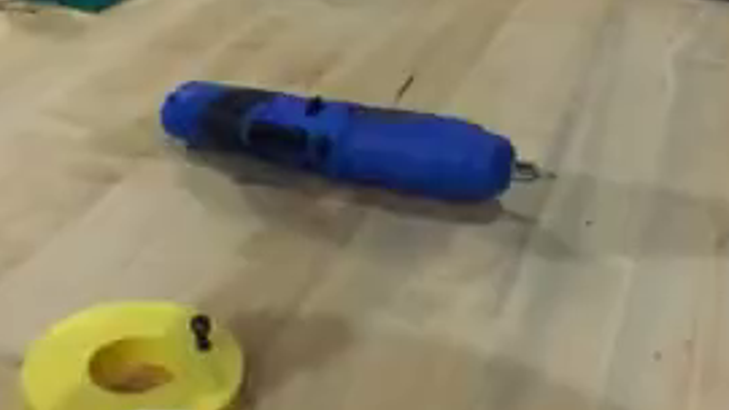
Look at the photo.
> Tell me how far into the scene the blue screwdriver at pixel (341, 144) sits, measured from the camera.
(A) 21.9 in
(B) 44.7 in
A
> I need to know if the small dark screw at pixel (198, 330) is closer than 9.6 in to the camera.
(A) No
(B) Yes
A
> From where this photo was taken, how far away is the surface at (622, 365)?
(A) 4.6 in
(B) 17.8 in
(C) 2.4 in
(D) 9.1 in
B
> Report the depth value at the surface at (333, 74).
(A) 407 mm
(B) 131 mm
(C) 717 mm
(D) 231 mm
C
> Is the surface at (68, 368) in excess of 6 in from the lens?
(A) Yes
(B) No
A
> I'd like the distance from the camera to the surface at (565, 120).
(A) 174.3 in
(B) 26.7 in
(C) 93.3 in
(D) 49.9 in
B
